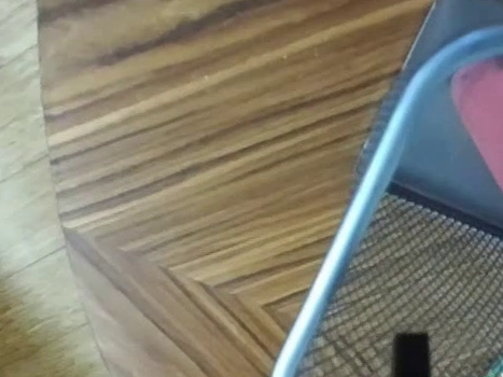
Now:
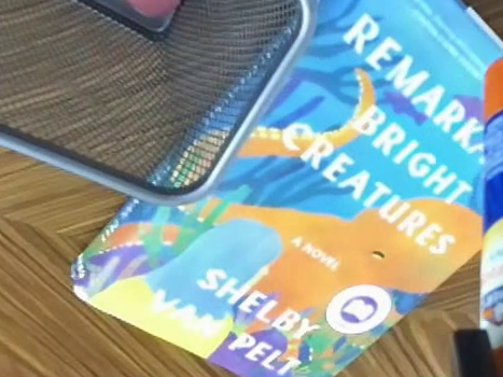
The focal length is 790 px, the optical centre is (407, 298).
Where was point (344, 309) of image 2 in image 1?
out of view
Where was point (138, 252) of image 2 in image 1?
out of view
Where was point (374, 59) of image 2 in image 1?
out of view
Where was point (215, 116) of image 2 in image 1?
out of view
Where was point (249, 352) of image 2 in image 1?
out of view
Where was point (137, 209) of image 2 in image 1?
out of view
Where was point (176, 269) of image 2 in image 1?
out of view
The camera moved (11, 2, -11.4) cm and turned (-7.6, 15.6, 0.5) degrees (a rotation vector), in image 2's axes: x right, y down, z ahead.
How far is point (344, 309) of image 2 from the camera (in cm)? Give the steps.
Same point in image 1: out of view, so can't triangulate
Estimated depth ≈ 44.8 cm
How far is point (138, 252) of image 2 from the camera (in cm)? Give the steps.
Same point in image 1: out of view, so can't triangulate
Estimated depth ≈ 39.2 cm
